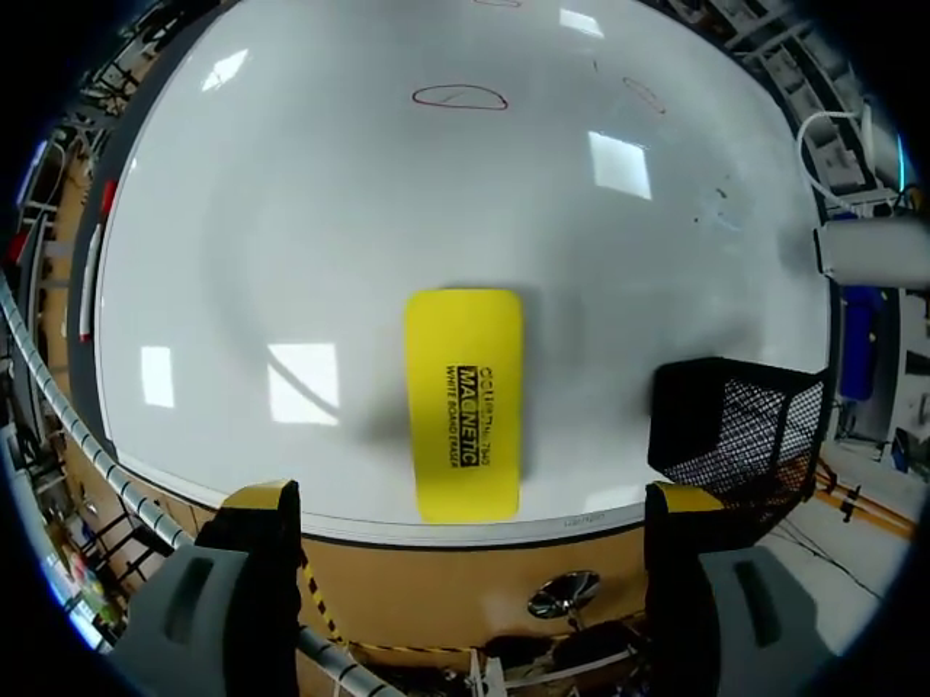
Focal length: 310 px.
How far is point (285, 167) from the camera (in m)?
0.13
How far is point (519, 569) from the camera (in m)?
0.18
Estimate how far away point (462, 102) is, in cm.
13.8
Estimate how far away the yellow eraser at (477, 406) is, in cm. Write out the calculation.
Actual span ~ 4.7 cm
Opposite edges: (410, 406), (520, 406)
Span in pixels = 520 - 410 = 110 px
Depth = focal length * actual span / span in pixels = 310 * 4.7 / 110 = 13.2 cm
